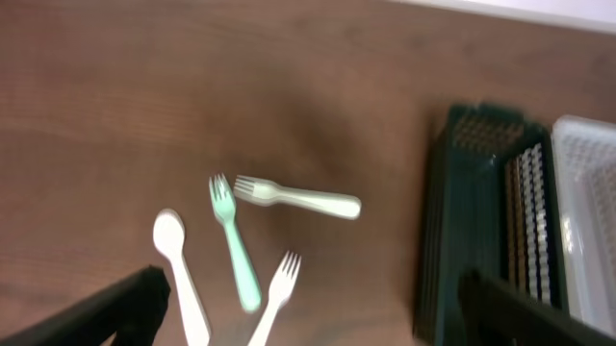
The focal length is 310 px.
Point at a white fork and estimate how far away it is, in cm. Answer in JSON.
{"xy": [285, 277], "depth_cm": 36.3}
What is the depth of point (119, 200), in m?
0.379
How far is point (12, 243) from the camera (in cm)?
35.0
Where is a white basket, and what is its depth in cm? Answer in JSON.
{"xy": [582, 137], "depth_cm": 41.1}
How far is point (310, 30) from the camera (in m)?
0.509
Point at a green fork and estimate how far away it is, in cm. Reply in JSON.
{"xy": [223, 200], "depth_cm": 38.8}
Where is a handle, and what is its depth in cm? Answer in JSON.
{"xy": [246, 283], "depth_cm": 35.5}
